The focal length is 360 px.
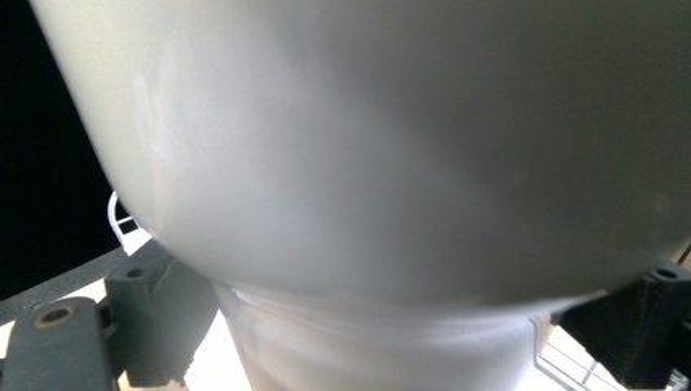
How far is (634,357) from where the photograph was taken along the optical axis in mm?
69

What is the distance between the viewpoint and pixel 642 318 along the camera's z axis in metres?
0.067

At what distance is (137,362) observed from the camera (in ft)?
0.233

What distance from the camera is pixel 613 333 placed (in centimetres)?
7.3

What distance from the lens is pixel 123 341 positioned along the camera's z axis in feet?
0.225

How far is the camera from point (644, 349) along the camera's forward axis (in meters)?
0.068
